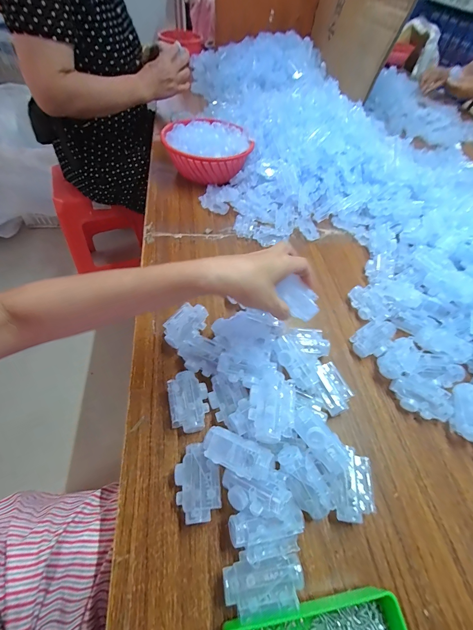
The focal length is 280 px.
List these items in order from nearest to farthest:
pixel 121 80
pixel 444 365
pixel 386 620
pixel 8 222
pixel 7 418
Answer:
pixel 386 620
pixel 444 365
pixel 121 80
pixel 7 418
pixel 8 222

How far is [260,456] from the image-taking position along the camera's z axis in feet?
0.867

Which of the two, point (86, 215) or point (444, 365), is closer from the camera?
point (444, 365)

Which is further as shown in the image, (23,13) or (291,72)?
(291,72)

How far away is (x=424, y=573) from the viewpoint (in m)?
0.272

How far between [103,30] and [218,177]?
1.428 feet

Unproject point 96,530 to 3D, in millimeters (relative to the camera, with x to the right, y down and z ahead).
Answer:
(-168, 259, 331)

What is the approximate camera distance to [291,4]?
3.340ft

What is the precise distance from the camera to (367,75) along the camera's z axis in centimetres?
78.3

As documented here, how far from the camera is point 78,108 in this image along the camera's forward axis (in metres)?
0.669

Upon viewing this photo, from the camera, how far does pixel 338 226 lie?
57.5 cm

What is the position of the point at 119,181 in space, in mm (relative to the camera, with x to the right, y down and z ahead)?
(-362, -413, 849)

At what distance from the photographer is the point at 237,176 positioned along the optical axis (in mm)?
611

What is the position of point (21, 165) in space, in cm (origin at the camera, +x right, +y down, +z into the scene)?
(-84.5, -58.9, 108.4)

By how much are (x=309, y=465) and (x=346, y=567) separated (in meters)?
0.109

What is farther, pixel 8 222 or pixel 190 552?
pixel 8 222

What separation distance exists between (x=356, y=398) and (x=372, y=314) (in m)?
0.140

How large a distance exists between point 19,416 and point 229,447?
0.954 meters

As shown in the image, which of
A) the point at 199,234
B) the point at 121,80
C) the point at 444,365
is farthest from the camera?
the point at 121,80

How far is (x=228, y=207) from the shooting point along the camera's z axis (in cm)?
57.9

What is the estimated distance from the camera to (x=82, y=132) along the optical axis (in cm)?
74.8

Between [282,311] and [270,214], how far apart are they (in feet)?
1.046

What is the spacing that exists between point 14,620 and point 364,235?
735 millimetres
